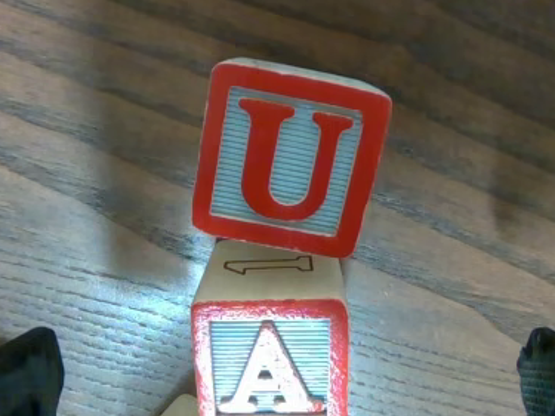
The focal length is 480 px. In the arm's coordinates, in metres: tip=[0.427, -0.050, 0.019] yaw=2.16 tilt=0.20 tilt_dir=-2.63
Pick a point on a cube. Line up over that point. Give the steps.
Cube: pixel (270, 366)
Where the gripper would land: (281, 357)
Gap right in the picture ≈ -0.002 m
Gap up in the picture ≈ 0.000 m
Picture right, in the arm's axes = (cos(yaw), sin(yaw)) = (cos(2.16), sin(2.16)) = (-0.556, 0.831)
Picture up, in the arm's axes = (-sin(yaw), cos(yaw)) = (-0.831, -0.556)
Move = gap right × picture right + gap up × picture up = -0.002 × (-0.556, 0.831) + 0.000 × (-0.831, -0.556) = (0.001, -0.002) m
New position = tip + move = (0.427, -0.050) + (0.001, -0.002) = (0.428, -0.052) m
Distance to move = √(0.001² + (-0.002)²) = 0.002 m
Lined up already (within 0.02 m)? 0.002 < 0.02, so yes
